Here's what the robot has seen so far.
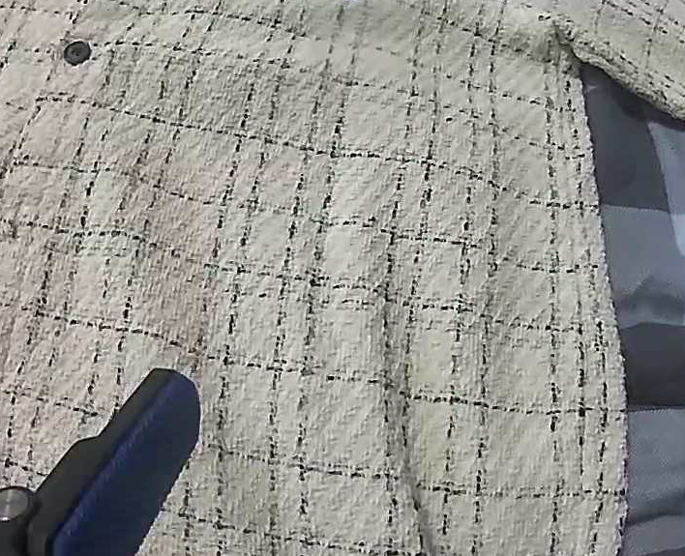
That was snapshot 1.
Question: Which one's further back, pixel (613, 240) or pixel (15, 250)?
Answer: pixel (613, 240)

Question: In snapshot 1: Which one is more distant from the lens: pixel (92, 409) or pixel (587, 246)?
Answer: pixel (587, 246)

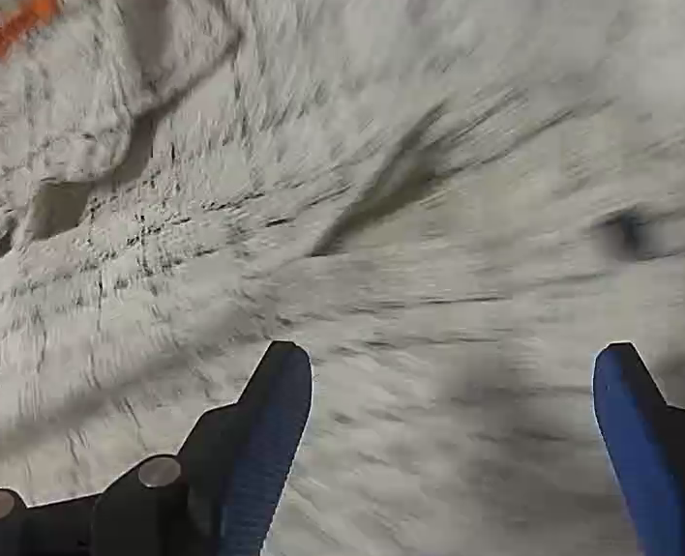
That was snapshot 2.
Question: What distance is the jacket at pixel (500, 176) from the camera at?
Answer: 6 inches

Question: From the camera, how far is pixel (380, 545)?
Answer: 6 inches

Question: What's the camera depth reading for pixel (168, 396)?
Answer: 7 inches

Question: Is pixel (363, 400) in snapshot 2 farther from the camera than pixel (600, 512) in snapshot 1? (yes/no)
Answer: no

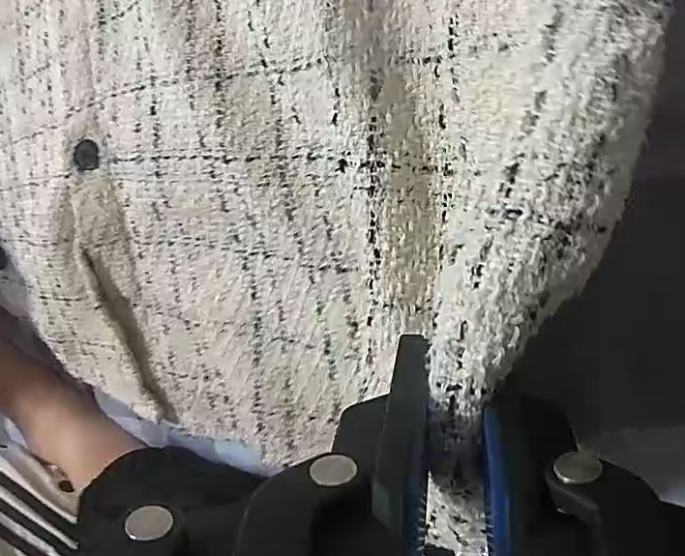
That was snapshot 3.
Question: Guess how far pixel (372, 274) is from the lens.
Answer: 6 inches

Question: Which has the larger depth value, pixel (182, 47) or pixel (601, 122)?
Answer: pixel (182, 47)

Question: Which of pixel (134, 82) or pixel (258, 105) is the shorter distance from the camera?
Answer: pixel (258, 105)

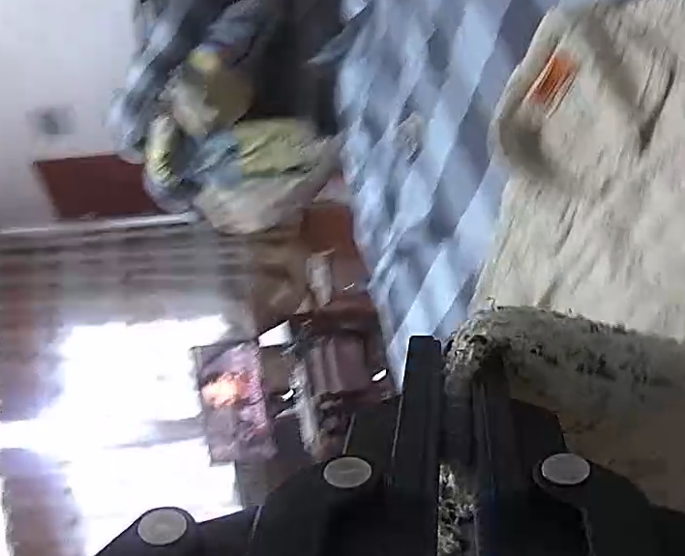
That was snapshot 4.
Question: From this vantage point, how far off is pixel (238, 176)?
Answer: 81 inches

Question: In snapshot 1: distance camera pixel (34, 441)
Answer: 9 inches

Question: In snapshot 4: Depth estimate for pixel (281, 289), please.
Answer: 123 inches

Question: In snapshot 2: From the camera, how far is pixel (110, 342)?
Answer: 8 inches

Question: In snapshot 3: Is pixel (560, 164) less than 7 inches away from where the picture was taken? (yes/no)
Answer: yes

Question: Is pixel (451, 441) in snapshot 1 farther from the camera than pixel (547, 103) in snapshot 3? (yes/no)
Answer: yes

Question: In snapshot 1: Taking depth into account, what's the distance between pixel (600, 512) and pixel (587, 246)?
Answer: 5 inches

